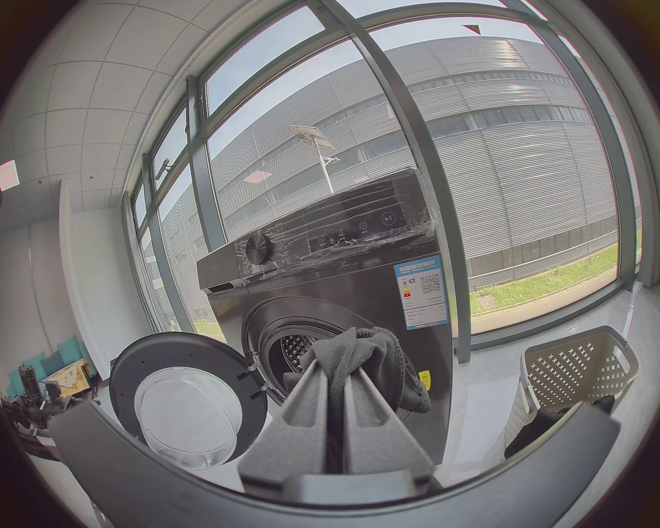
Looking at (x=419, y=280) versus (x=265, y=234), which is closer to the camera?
(x=419, y=280)

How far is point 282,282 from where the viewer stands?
33.1 cm

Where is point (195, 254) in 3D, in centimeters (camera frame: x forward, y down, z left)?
(158.3, -9.1, 141.7)

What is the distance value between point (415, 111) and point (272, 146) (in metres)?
0.885

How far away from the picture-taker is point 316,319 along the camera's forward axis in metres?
0.339

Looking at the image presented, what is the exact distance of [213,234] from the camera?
1.235 metres

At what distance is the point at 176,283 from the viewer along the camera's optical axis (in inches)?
76.27

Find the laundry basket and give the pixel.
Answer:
(577,371)

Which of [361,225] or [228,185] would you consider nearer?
[361,225]

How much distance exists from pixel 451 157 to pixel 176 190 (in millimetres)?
2575

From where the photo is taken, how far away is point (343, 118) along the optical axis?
0.826 m

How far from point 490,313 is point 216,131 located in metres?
2.428

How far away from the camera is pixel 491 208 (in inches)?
25.80

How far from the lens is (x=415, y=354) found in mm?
272

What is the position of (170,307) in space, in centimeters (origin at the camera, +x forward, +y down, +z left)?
(187.4, 59.0, 218.1)

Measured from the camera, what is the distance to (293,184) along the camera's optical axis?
1019mm

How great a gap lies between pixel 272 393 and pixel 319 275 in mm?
460

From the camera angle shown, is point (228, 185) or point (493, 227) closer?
point (493, 227)
